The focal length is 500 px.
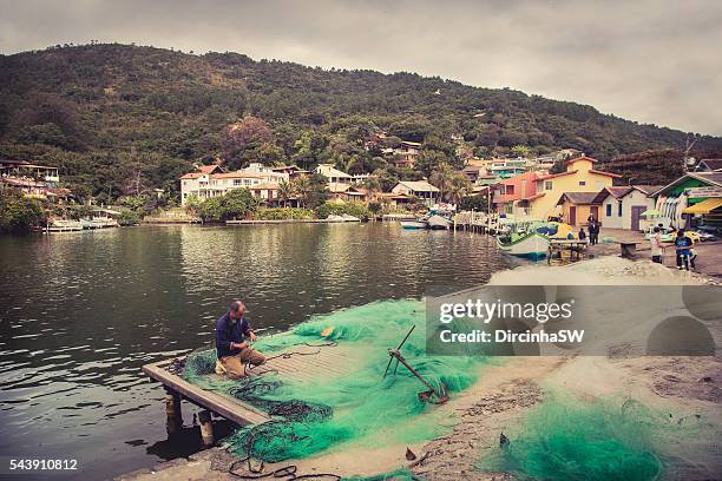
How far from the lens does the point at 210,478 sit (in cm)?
640

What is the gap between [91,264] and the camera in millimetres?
33469

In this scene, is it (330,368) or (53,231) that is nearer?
(330,368)

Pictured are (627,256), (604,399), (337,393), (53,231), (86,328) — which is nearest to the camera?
(604,399)

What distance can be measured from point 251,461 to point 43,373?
9291mm

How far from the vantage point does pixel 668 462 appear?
5.15 m

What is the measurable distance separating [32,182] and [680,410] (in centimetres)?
8943

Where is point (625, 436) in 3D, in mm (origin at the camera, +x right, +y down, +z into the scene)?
(2978, 2208, 5574)

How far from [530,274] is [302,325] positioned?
10273 millimetres

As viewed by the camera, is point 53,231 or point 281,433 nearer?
point 281,433

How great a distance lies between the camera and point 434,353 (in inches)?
365

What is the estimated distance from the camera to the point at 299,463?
643 cm

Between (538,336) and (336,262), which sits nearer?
(538,336)

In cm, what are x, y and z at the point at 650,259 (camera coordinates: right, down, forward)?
(1291, 87, 2209)

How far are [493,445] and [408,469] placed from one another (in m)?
1.12

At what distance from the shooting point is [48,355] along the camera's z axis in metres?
14.4

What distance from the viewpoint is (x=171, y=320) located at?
60.2ft

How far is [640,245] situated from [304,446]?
90.6 feet

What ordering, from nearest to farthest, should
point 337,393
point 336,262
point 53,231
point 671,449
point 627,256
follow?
point 671,449, point 337,393, point 627,256, point 336,262, point 53,231

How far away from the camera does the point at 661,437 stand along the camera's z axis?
5.59m

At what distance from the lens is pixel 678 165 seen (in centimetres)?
6275

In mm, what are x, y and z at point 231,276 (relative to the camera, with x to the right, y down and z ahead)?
(-7389, 2058, 28359)

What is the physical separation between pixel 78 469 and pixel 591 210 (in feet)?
147
